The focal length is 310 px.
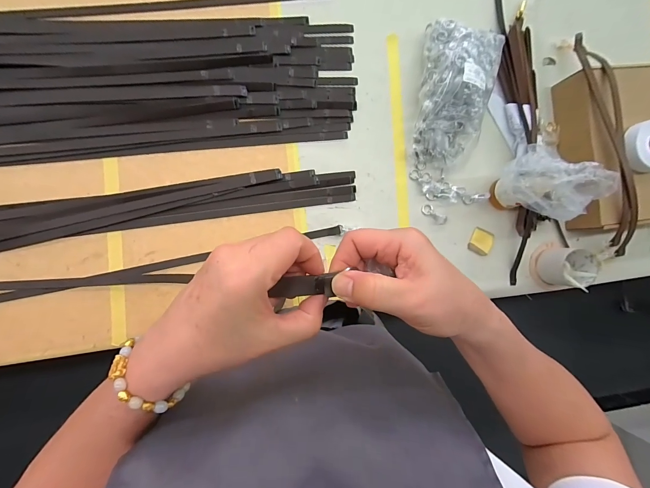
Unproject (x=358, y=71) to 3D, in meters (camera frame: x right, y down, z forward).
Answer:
(0.069, -0.354, 0.631)

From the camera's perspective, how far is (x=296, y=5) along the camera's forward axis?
608 mm

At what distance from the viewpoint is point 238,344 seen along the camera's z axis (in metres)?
0.20

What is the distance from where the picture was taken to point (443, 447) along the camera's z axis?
21.0cm

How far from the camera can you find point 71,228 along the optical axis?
0.54 meters

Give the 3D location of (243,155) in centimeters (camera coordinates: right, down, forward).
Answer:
(-15.6, -16.9, 58.8)

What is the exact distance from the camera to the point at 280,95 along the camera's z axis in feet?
1.95

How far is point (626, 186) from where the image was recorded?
0.61 meters

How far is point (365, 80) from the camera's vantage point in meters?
0.63

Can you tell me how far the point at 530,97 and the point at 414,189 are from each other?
0.31m

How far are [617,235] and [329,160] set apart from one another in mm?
606

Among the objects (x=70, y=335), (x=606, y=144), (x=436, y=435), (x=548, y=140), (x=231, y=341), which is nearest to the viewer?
(x=231, y=341)

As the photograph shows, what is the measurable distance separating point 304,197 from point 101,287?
40.9 cm

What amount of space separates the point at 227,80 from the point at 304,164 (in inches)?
8.22

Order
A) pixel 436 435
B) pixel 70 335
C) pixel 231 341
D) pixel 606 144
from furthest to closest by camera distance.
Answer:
pixel 606 144, pixel 70 335, pixel 436 435, pixel 231 341

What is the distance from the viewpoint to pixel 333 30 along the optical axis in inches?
24.37

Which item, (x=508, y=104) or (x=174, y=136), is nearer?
(x=174, y=136)

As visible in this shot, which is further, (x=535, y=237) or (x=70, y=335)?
(x=535, y=237)

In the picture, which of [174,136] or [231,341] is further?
[174,136]

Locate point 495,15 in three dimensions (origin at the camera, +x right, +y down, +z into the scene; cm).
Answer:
(36.7, -49.4, 66.4)

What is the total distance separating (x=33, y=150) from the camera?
0.55m

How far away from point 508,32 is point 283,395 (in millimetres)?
827

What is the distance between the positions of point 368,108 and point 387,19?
0.636 ft
